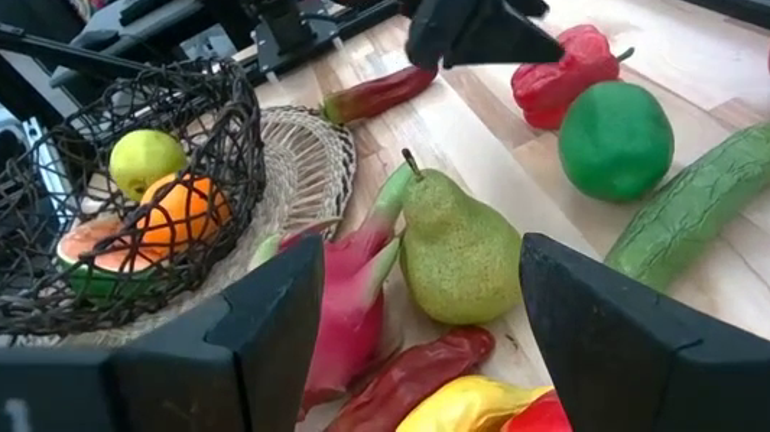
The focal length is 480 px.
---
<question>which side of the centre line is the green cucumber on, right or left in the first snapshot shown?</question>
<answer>right</answer>
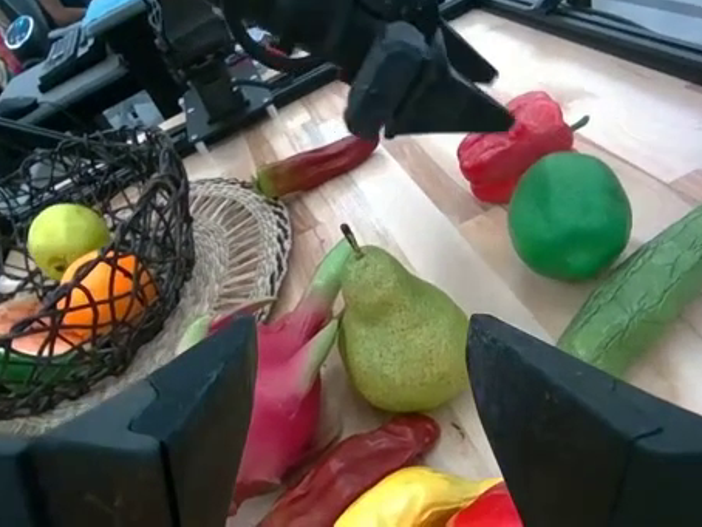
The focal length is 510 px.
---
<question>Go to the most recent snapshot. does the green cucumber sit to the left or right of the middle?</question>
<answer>right</answer>
